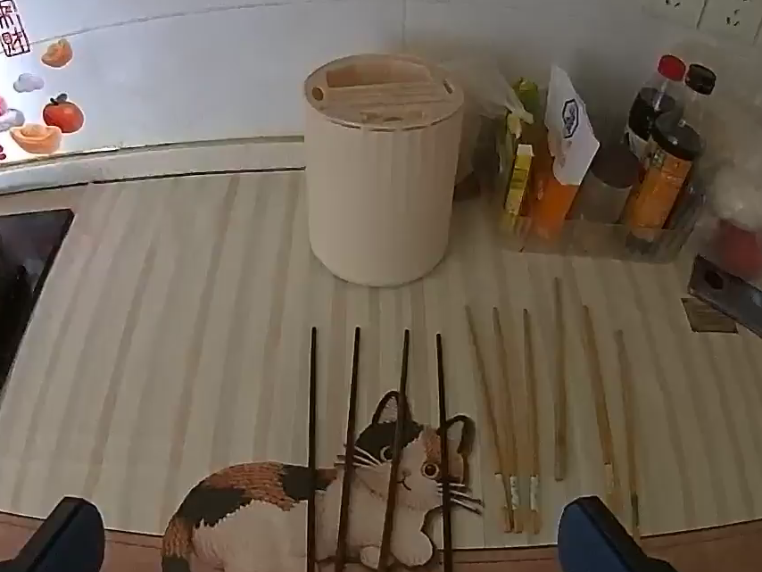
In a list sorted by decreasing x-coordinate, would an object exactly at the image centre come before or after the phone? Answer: after
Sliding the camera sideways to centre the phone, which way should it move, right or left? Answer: right
